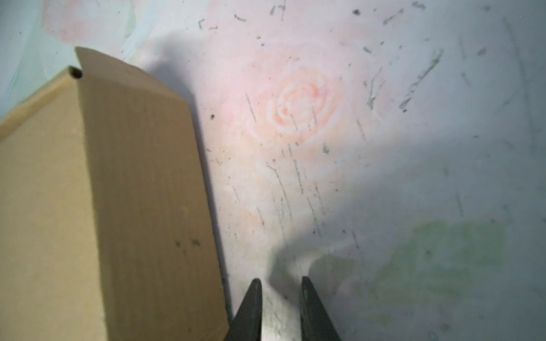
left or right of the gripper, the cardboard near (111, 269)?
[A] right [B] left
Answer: B
